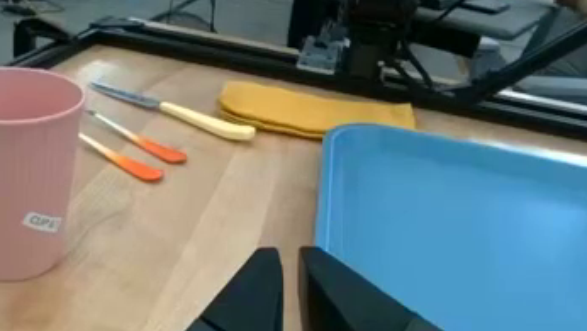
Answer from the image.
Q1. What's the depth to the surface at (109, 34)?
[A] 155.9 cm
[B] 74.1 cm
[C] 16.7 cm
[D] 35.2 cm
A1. B

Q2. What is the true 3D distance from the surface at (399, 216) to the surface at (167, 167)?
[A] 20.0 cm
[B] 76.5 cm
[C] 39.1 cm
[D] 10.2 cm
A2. A

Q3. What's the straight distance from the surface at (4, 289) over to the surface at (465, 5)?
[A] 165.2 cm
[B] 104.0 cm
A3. B

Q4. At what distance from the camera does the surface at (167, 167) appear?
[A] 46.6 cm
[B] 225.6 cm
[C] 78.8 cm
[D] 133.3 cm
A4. A

